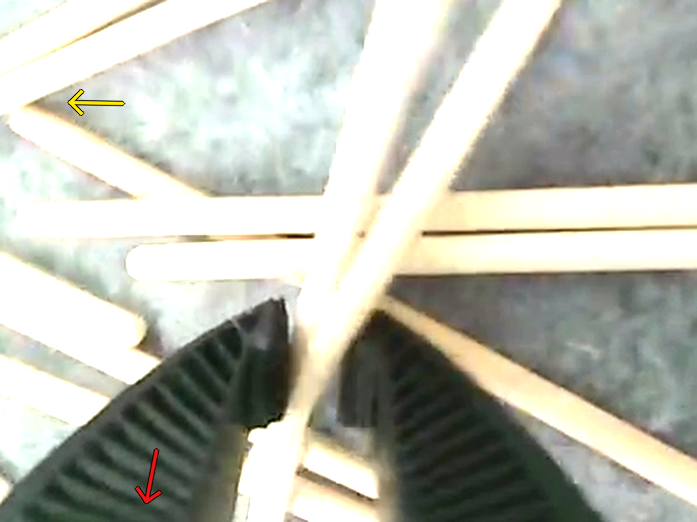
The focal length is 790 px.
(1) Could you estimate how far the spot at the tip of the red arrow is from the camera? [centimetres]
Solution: about 9.0 cm
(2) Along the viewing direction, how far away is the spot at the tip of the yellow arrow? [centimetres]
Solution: about 15.7 cm
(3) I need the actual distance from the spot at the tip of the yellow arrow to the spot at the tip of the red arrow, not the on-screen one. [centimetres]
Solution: about 9.5 cm
